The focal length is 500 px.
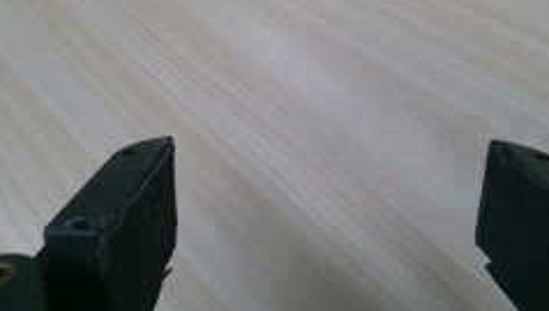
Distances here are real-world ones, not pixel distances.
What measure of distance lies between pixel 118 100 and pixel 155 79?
0.54 inches

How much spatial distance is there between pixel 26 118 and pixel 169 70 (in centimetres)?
5.1

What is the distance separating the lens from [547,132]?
0.438 ft

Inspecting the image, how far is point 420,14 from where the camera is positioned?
0.157 metres

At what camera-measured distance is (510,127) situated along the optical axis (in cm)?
13.6

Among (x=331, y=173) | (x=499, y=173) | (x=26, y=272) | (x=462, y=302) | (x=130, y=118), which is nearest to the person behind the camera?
(x=26, y=272)

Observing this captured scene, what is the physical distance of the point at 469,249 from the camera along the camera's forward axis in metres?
0.124

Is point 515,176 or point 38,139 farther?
point 38,139

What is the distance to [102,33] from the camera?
179 mm

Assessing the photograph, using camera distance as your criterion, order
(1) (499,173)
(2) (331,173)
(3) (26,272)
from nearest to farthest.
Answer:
(3) (26,272) < (1) (499,173) < (2) (331,173)

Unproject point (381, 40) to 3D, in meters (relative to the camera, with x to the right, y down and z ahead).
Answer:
(0.034, -0.036, 0.156)

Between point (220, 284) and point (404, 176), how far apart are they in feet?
0.186

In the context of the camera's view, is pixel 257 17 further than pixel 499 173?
Yes

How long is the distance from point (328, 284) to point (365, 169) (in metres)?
0.033

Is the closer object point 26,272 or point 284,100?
point 26,272

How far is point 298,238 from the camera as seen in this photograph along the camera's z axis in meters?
0.133

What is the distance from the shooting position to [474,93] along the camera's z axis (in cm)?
14.2

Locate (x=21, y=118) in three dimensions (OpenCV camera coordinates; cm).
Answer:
(-8.5, -1.2, 16.8)

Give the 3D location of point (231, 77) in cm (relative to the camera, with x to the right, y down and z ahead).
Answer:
(-1.4, -2.5, 16.0)

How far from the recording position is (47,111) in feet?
0.548

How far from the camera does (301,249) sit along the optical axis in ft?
0.432

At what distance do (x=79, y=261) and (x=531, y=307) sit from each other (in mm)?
68
